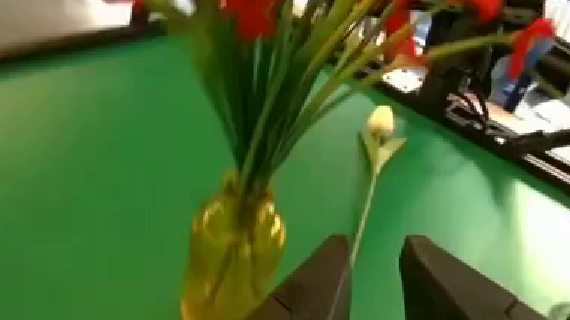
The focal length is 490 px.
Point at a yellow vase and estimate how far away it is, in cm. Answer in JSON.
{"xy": [231, 254], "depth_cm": 31.6}
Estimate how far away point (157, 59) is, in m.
0.664
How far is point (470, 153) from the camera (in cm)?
69.6
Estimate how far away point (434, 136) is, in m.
0.709
